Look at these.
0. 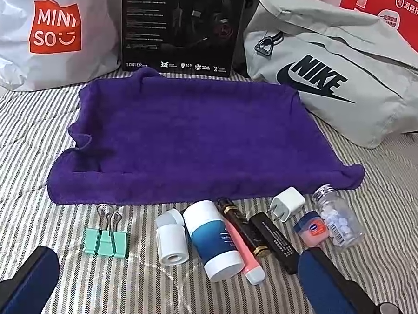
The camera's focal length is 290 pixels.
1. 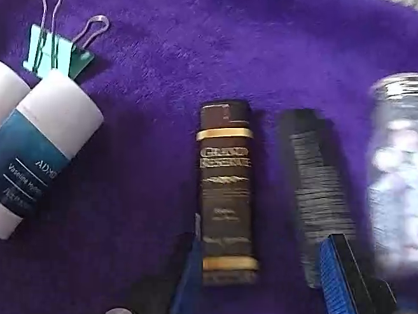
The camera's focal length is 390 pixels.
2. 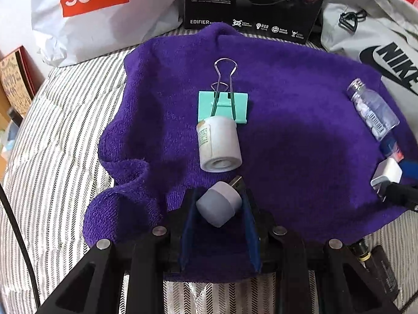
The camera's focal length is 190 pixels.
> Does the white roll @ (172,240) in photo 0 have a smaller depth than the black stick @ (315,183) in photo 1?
No
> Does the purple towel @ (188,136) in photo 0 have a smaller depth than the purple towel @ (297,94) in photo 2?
No
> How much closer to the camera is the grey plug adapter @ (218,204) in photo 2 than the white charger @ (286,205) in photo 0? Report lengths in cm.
19.5 cm
